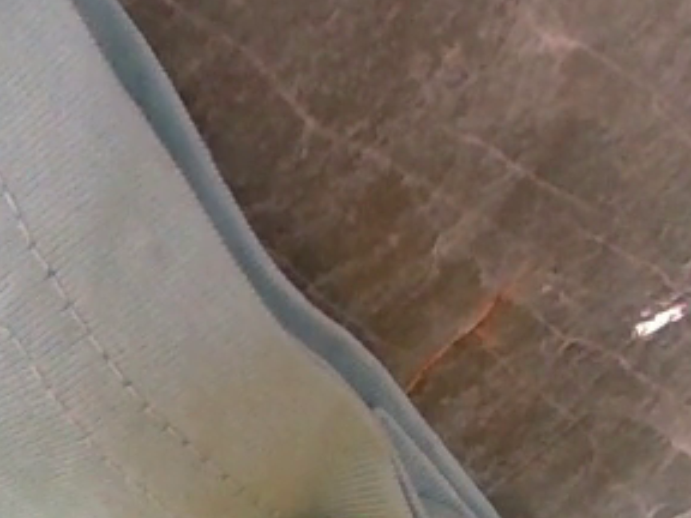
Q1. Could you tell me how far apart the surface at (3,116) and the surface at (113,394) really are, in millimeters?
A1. 27 millimeters

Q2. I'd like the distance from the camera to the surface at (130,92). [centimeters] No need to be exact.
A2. 8 centimeters

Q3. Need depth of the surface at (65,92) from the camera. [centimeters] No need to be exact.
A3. 8 centimeters

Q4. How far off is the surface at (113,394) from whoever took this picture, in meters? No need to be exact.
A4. 0.09 meters

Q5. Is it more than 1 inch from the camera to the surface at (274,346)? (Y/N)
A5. Y

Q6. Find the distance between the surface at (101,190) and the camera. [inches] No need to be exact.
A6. 3 inches

